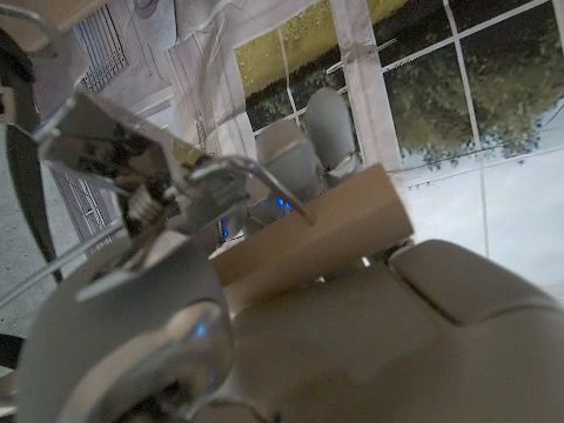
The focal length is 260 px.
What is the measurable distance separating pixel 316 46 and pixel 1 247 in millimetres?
796

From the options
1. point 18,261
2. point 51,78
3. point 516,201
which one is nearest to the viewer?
point 516,201

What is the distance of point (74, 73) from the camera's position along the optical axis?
54.5cm

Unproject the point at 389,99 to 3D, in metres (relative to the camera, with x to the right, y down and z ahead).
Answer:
(0.126, -0.121, 0.315)

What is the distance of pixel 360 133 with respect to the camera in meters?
0.333

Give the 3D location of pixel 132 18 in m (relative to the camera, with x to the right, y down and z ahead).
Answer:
(-0.273, -0.322, 0.475)

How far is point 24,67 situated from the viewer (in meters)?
0.220

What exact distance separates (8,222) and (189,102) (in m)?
0.551

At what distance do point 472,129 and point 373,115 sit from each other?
10.4cm

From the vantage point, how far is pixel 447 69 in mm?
288

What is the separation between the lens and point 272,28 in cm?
38.8

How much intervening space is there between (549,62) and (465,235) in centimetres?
17.3

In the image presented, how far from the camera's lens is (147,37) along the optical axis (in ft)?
1.555

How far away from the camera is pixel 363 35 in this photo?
329 mm

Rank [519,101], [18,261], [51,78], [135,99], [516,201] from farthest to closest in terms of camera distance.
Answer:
[18,261] > [51,78] > [135,99] > [516,201] > [519,101]

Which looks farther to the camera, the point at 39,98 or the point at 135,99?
the point at 39,98

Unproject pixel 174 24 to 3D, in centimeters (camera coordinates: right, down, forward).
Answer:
(-18.7, -29.8, 45.5)

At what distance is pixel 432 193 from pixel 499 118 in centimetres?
9.0

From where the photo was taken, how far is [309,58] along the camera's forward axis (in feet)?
1.191

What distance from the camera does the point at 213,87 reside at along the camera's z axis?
434 millimetres

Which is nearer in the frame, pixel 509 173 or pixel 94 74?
pixel 509 173

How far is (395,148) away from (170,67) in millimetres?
410

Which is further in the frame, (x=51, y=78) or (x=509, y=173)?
(x=51, y=78)
